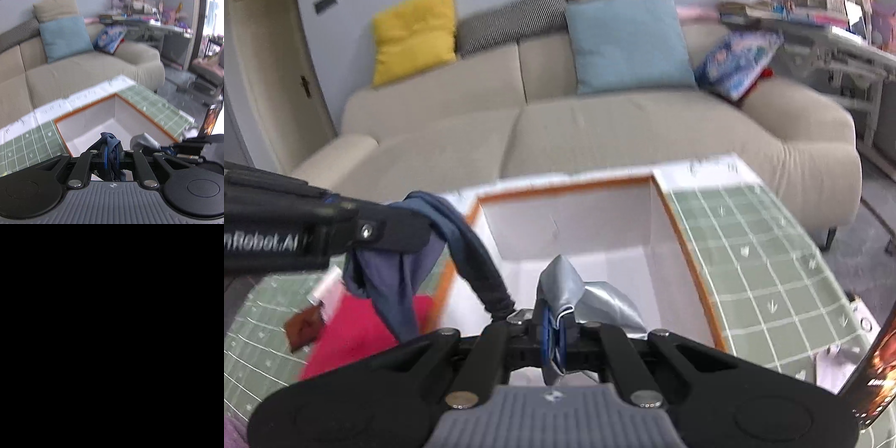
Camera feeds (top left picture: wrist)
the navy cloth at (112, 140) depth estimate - 128 mm
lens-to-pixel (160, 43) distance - 1791 mm
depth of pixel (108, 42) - 982 mm
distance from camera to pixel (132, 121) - 383 mm
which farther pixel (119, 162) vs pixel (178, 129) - pixel (178, 129)
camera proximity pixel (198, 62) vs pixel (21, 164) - pixel (21, 164)
